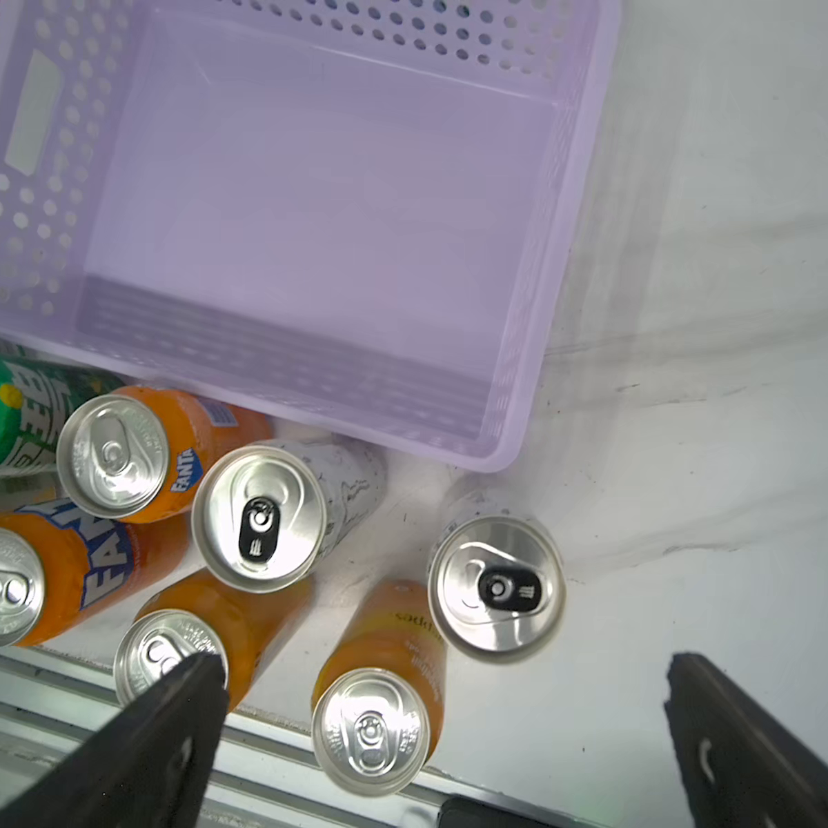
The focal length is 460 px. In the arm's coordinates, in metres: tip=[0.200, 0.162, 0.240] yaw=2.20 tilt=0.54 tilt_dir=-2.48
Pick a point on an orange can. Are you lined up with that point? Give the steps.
Orange can: pixel (143, 441)
Going straight down, the gripper lands at: (455, 570)
Error right in the image ≈ -0.148 m
Error up in the image ≈ 0.047 m
Image right, in the arm's axes = (cos(yaw), sin(yaw)) = (cos(2.20), sin(2.20)) = (-0.589, 0.808)
Image up, in the arm's axes = (-sin(yaw), cos(yaw)) = (-0.808, -0.589)
Move = error right · image right + error up · image up = -0.148 · (-0.589, 0.808) + 0.047 · (-0.808, -0.589) = (0.049, -0.147) m
Goal = tip + move = (0.200, 0.162) + (0.049, -0.147) = (0.249, 0.015) m
Distance to move = √(0.049² + (-0.147)²) = 0.155 m
Lined up (within 0.02 m)? 0.155 ≥ 0.02, so no
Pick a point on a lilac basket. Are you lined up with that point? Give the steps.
Lilac basket: pixel (263, 211)
Going straight down, the gripper lands at: (455, 570)
Error right in the image ≈ -0.140 m
Error up in the image ≈ 0.203 m
Image right, in the arm's axes = (cos(yaw), sin(yaw)) = (cos(2.20), sin(2.20)) = (-0.589, 0.808)
Image up, in the arm's axes = (-sin(yaw), cos(yaw)) = (-0.808, -0.589)
Move = error right · image right + error up · image up = -0.140 · (-0.589, 0.808) + 0.203 · (-0.808, -0.589) = (-0.082, -0.233) m
Goal = tip + move = (0.200, 0.162) + (-0.082, -0.233) = (0.118, -0.071) m
Distance to move = √((-0.082)² + (-0.233)²) = 0.247 m
Lined up (within 0.02 m)? 0.247 ≥ 0.02, so no
